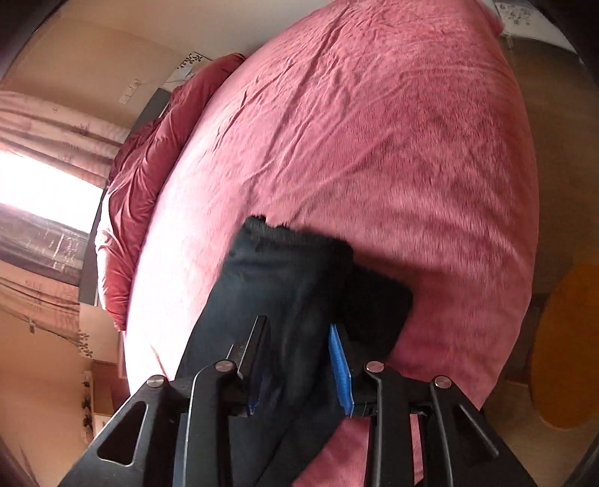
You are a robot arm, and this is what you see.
whats closer to the camera the spot at column 380, row 349 or the spot at column 189, row 271
Answer:
spot at column 380, row 349
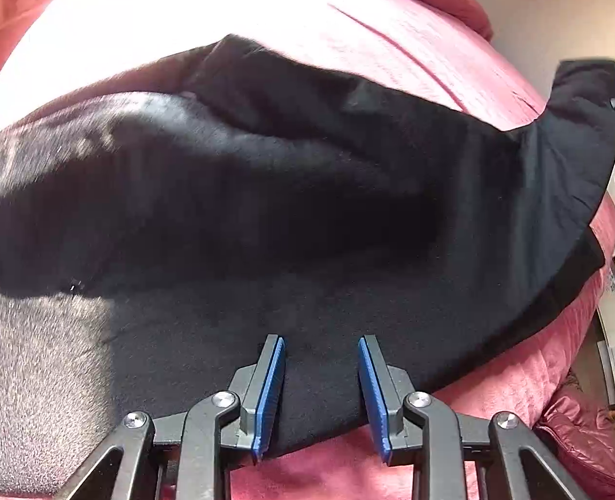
whats closer to the camera the spot at column 410, row 295 or the spot at column 490, row 377
Answer:
spot at column 410, row 295
